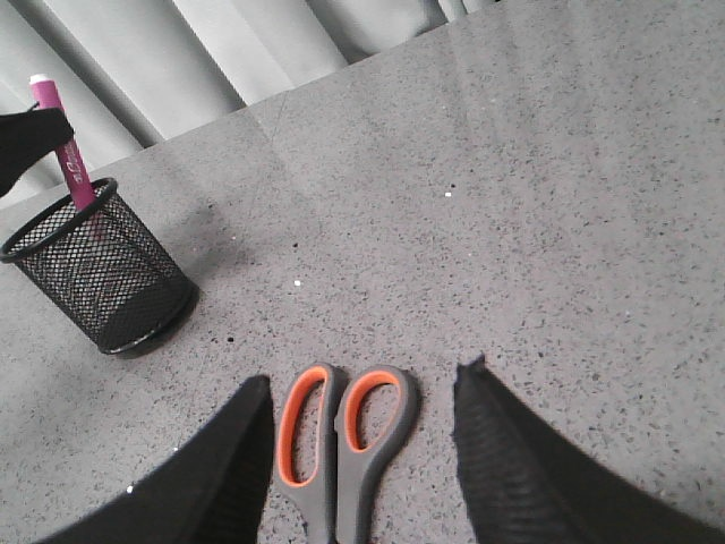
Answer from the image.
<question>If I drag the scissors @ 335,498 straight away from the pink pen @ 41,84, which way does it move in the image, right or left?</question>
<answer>Right.</answer>
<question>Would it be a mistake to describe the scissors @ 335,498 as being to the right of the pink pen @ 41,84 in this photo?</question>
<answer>No.</answer>
